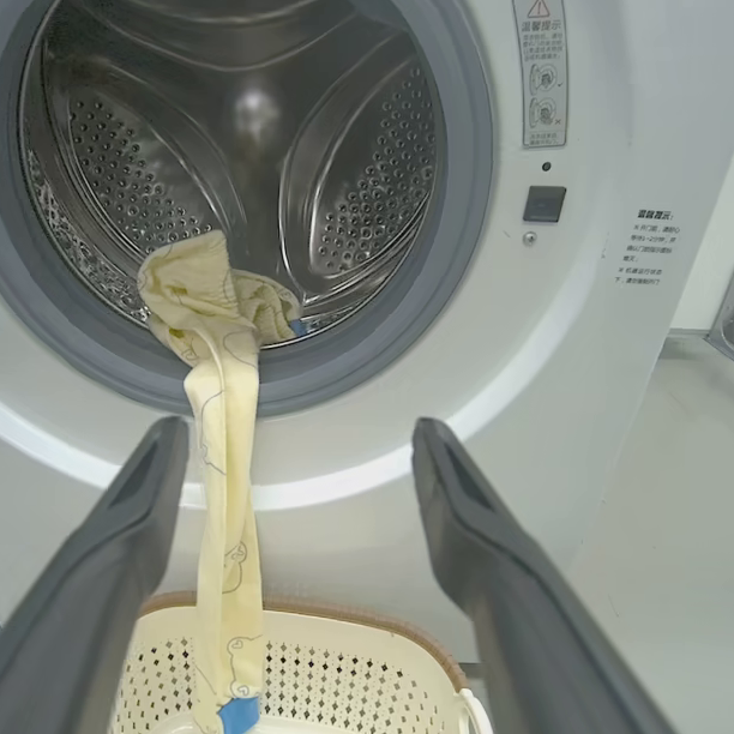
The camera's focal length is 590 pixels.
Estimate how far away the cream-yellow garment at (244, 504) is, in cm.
49.9
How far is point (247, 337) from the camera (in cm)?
45.1
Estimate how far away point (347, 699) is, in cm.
50.4
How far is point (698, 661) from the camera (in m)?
0.588
